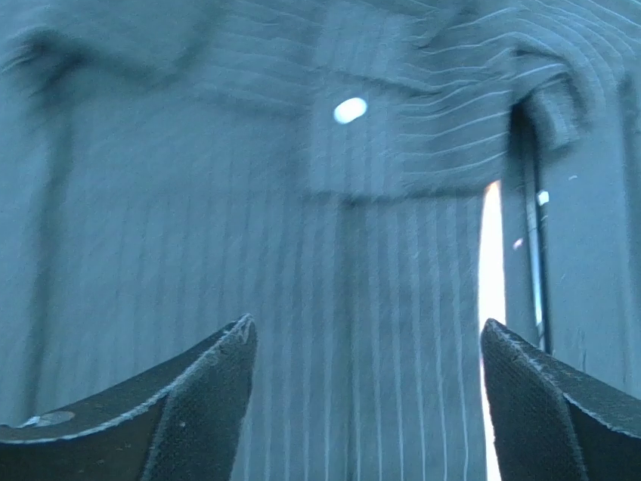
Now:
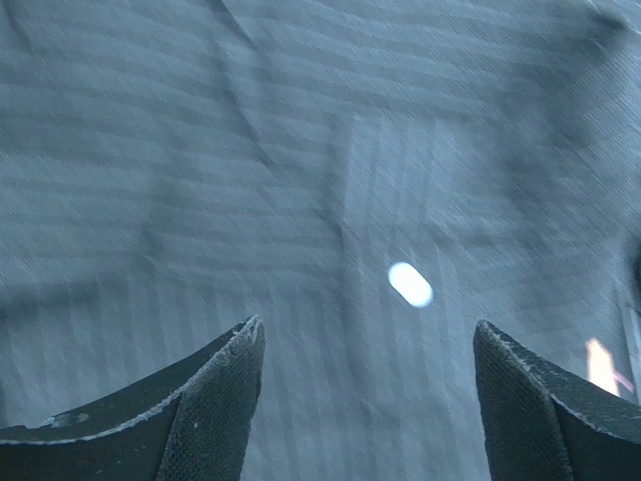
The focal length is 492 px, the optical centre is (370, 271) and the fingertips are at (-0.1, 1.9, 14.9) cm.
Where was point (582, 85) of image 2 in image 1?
out of view
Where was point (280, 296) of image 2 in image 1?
[260, 113]
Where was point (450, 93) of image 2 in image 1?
out of view
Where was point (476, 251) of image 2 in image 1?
[405, 99]
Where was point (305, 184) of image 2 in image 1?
[293, 37]
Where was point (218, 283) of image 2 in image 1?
[222, 99]
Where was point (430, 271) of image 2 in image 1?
[368, 109]
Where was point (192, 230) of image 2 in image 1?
[211, 60]
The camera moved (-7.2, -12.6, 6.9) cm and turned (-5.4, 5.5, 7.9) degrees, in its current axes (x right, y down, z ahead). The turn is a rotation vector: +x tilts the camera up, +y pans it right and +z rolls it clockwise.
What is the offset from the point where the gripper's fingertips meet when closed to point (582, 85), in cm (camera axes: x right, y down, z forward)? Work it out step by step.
Same point in image 1: out of view, so can't triangulate
Depth by eye: about 22.9 cm
Right of the camera = (x - centre x) * depth / focal length = (582 - 370) * 22.9 / 492 = 9.9 cm
Down from the camera = (y - centre y) * depth / focal length = (85 - 271) * 22.9 / 492 = -8.7 cm
Offset = (right, down, depth) - fingertips = (9.9, -8.7, 22.9) - (-0.1, 1.9, 14.9) = (10.0, -10.6, 8.0) cm
Between the fingers? no
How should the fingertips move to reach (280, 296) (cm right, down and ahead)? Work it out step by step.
Same point in image 1: (260, 113)
Lens distortion: small
With the camera's turn undone = (260, 113) rotated by (5.4, -5.5, -7.9) degrees = (179, 76)
Parallax in y = 76 - 296 = -220 px
Pixels from centre = 76 - 271 = -195 px
Depth = (focal length * move down - pixels from centre * move ahead) / parallax = (492 * (-12.6) - (-195) * 6.9) / (-220) = (-6199.2 - (-1345.5)) / (-220) = -4853.7 / (-220) = 22.1 cm
Right of the camera = (x - centre x) * depth / focal length = (280 - 370) * 22.1 / 492 = -4.0 cm
Down from the camera = (y - centre y) * depth / focal length = (296 - 271) * 22.1 / 492 = 1.1 cm
Offset = (right, down, depth) - fingertips = (-4.0, 1.1, 22.1) - (-0.1, 1.9, 14.9) = (-3.9, -0.8, 7.2) cm
Between the fingers? no
